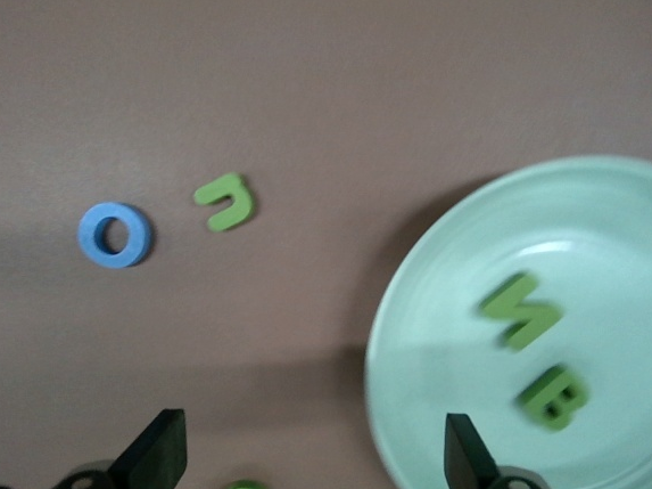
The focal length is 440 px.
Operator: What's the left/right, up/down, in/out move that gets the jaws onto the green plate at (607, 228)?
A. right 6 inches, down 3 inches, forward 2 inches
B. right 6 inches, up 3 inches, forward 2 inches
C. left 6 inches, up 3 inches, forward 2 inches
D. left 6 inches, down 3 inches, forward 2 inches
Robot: B
